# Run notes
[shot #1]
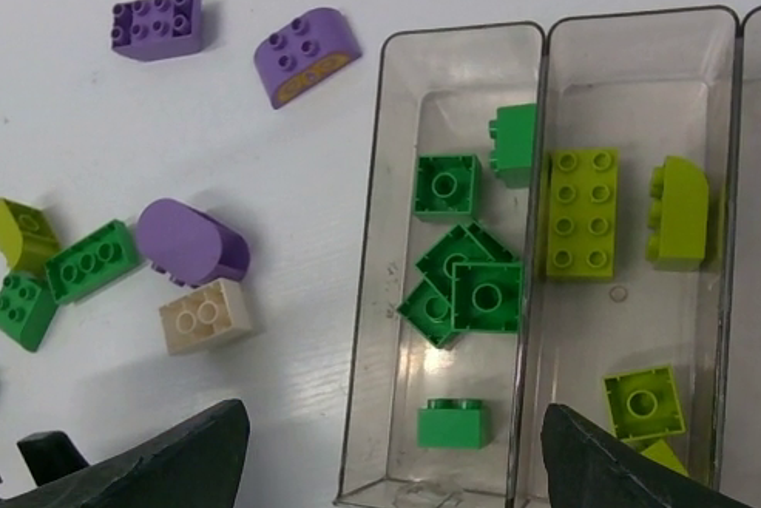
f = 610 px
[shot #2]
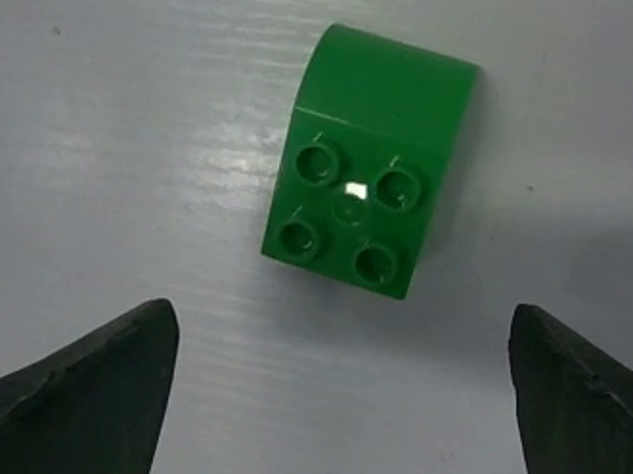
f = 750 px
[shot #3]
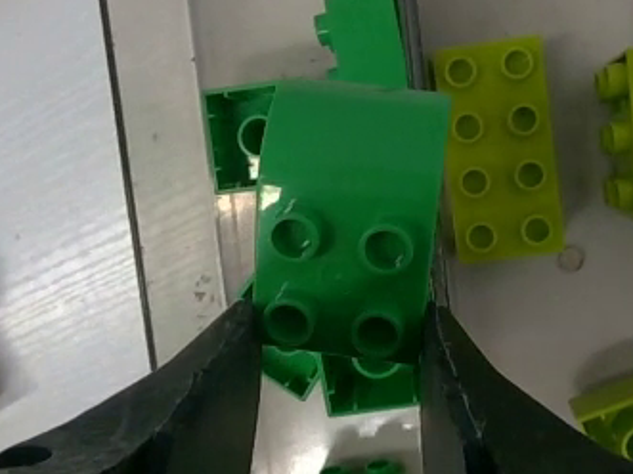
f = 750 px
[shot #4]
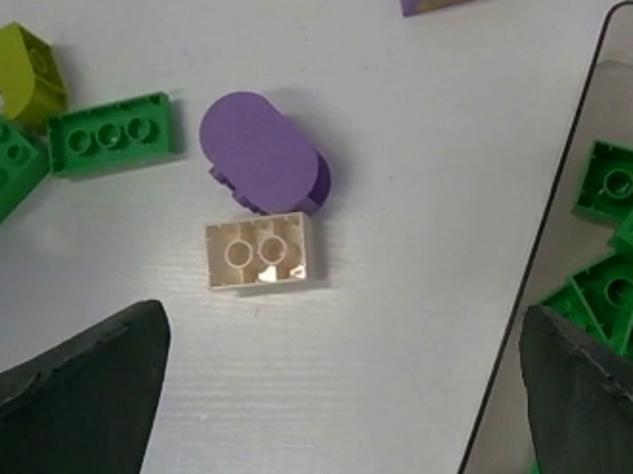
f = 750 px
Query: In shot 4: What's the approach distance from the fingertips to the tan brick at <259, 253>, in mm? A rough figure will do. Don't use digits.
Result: One hundred thirty-one millimetres
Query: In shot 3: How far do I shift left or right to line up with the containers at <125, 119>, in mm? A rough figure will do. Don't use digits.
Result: Left fifty-eight millimetres
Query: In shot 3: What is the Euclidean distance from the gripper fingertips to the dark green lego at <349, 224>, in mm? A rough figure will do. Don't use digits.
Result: Twenty-three millimetres
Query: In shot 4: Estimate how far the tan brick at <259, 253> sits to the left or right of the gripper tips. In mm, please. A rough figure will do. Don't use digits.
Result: Left forty-five millimetres
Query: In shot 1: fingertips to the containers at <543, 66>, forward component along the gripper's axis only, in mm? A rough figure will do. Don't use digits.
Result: One hundred eighty-four millimetres
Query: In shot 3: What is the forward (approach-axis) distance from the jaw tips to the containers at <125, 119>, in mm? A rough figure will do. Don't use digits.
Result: Sixty-five millimetres
